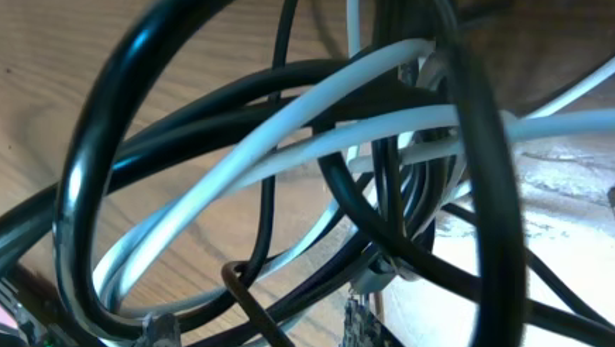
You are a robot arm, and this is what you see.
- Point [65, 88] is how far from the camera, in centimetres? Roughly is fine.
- I'd say 29 cm.
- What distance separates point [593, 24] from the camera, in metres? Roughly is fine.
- The depth is 0.12 m.
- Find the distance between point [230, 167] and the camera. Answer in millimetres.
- The camera is 72 mm from point [230, 167].
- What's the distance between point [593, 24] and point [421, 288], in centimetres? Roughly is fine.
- Best guess: 10 cm.
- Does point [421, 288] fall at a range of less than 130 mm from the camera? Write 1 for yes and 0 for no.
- 0
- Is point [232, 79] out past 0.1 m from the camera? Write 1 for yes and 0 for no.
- 1
